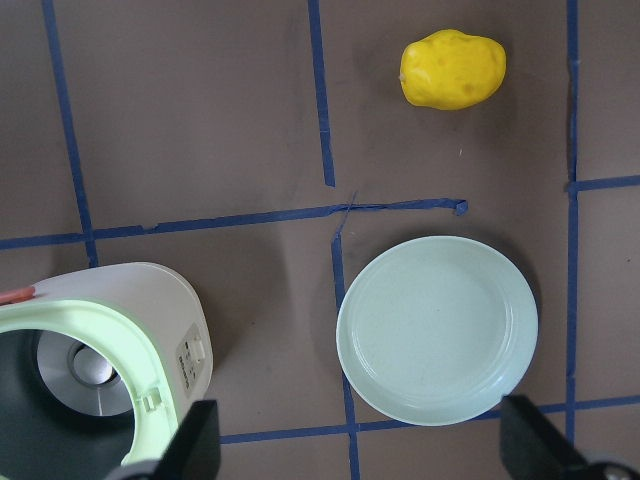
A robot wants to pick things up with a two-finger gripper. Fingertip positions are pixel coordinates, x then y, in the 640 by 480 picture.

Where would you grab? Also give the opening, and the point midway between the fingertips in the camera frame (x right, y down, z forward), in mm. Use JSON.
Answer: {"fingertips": [[446, 120], [453, 20]], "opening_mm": 86, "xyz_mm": [110, -147, 411]}

